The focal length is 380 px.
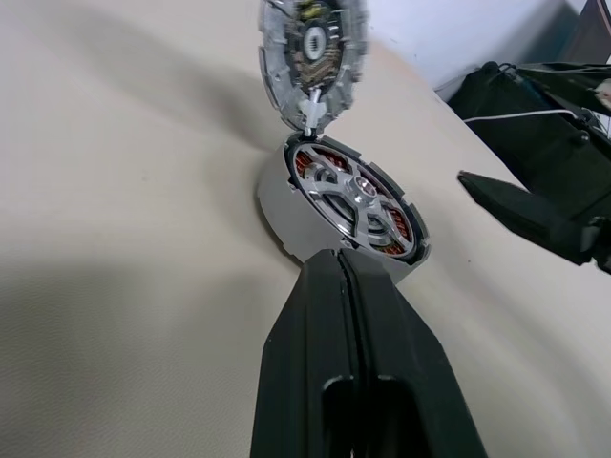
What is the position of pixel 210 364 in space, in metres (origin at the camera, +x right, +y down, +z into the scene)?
(-0.030, 0.043, 0.116)

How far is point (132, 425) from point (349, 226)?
0.342 feet

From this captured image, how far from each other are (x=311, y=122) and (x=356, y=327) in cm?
15.9

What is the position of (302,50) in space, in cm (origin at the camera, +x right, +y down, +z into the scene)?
(-0.3, -9.2, 19.2)

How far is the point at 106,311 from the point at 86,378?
0.020 meters

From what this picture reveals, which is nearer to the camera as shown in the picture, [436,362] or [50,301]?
[436,362]

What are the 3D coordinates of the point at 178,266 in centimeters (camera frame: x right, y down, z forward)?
(-4.7, 1.4, 13.5)

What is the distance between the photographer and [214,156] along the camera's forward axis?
197mm

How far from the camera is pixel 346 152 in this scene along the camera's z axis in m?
0.212

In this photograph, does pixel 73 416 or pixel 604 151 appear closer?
pixel 73 416

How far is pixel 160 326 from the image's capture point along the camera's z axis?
11.5 cm

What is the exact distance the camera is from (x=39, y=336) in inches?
3.77

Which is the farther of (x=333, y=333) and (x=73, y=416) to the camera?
(x=73, y=416)

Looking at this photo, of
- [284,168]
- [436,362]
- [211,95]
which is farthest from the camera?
[211,95]

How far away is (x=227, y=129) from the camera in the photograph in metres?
0.222

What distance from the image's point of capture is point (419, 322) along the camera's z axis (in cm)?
6.8

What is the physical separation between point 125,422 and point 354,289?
7.0 cm

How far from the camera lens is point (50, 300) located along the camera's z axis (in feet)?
0.339

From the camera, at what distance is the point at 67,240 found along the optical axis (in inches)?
4.66

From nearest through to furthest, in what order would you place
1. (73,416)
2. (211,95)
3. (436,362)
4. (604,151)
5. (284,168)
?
(436,362) < (73,416) < (284,168) < (211,95) < (604,151)

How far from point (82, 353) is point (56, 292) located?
0.067 feet

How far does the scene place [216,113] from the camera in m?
0.225
